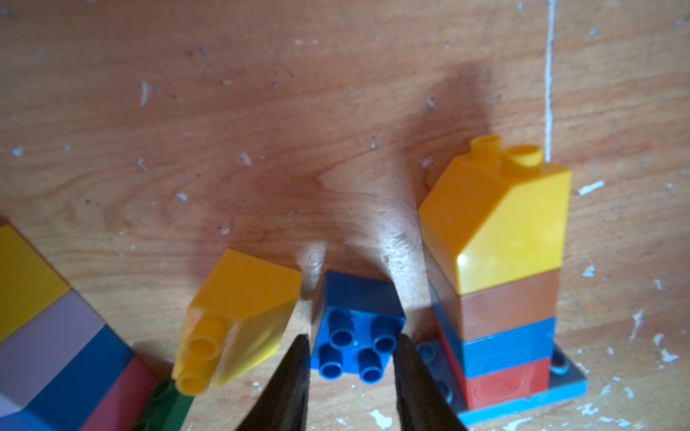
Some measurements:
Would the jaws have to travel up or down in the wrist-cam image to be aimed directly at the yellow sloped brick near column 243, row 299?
Up

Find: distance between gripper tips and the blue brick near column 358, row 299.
1.9 cm

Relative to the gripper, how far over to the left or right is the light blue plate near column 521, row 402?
Right 6.9 cm

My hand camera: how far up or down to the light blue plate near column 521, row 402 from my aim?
Down 2.0 cm

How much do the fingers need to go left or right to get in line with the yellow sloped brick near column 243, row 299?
Left 3.4 cm

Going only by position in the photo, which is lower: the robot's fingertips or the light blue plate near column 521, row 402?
The light blue plate near column 521, row 402

